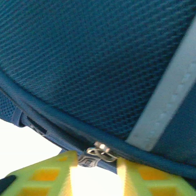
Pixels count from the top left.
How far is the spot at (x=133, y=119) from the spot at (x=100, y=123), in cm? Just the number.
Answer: 1.5
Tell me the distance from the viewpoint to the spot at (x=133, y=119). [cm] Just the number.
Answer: 6.8
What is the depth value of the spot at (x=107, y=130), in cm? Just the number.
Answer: 7.1
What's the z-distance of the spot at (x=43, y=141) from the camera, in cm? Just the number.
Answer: 20.5
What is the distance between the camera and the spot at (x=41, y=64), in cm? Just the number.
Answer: 7.5
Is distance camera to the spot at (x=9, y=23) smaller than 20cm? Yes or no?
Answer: Yes.
